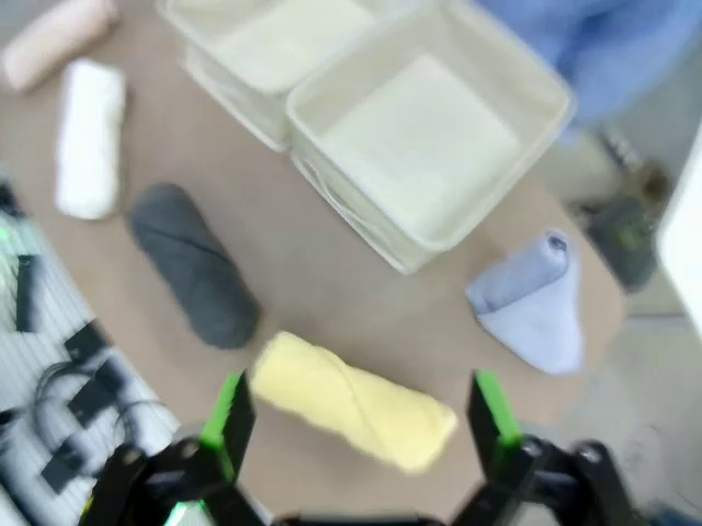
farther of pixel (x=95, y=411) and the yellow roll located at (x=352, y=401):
Pixel (x=95, y=411)
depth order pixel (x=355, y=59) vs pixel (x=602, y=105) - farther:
Pixel (x=602, y=105)
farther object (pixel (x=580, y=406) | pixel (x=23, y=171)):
Pixel (x=580, y=406)
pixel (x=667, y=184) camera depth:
141.1 centimetres
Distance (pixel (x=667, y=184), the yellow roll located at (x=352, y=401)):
186.4 centimetres
